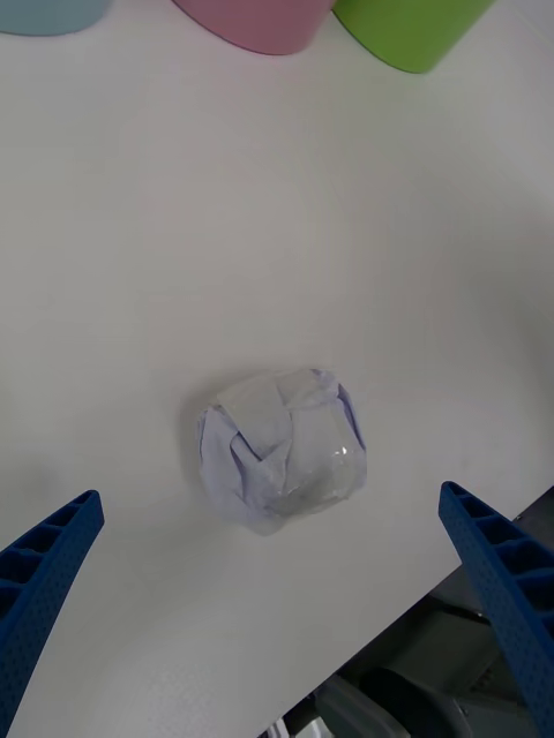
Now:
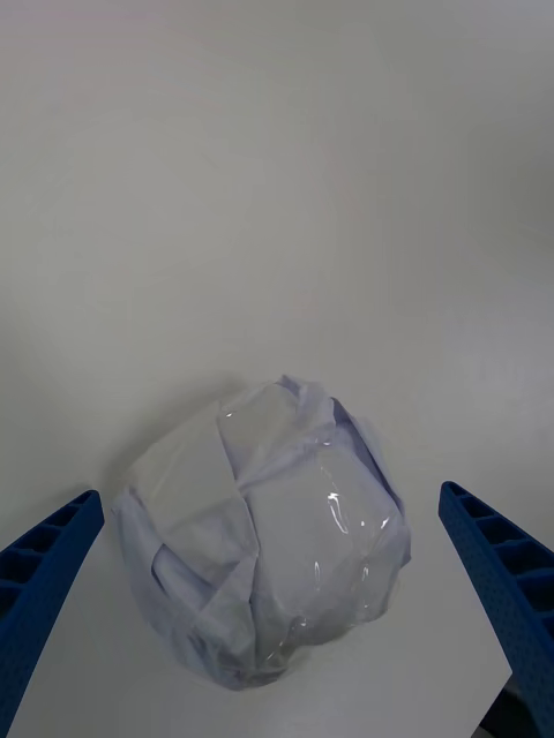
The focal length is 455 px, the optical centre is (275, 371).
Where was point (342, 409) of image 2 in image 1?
[342, 390]
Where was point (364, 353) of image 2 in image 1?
[353, 375]
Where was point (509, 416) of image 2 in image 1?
[443, 442]
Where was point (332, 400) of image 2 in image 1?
[338, 383]
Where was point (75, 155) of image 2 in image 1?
[197, 209]
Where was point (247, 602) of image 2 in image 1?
[284, 461]
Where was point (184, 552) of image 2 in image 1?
[251, 436]
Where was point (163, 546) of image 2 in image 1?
[238, 433]
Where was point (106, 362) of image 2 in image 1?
[196, 340]
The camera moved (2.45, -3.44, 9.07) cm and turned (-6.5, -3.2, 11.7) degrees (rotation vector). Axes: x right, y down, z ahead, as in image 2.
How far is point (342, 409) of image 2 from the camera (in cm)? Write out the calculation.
Same point in image 1: (342, 390)
Lens distortion: small
Corrected for the turn = (342, 390) rotated by (6.5, 3.2, -11.7) degrees = (366, 322)
Shift in y = 322 - 409 = -87 px
Pixels from centre = 322 - 371 = -49 px
Depth = (focal length * move down - pixels from centre * move ahead) / shift = (455 * (-3.44) - (-49) * 9.07) / (-87) = (-1565.2 - (-444.43)) / (-87) = -1120.77 / (-87) = 12.9 cm
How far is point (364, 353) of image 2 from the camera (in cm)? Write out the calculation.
Same point in image 1: (353, 375)
Lens distortion: small
Corrected for the turn = (353, 375) rotated by (6.5, 3.2, -11.7) degrees = (374, 304)
Shift in y = 304 - 353 = -49 px
Pixels from centre = 304 - 371 = -67 px
Depth = (focal length * move down - pixels from centre * move ahead) / shift = (455 * (-3.44) - (-67) * 9.07) / (-49) = (-1565.2 - (-607.69)) / (-49) = -957.51 / (-49) = 19.5 cm
